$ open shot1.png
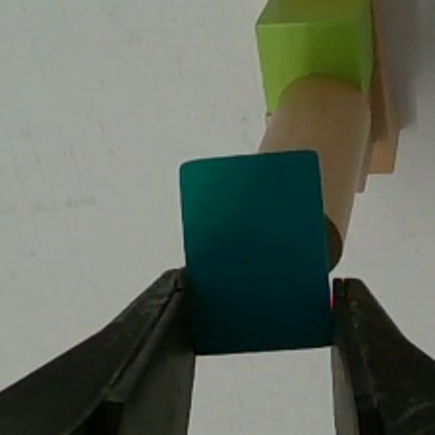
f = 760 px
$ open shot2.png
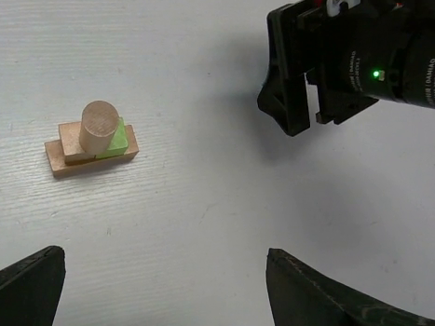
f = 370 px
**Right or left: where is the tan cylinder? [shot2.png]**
left

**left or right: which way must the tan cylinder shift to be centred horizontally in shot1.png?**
left

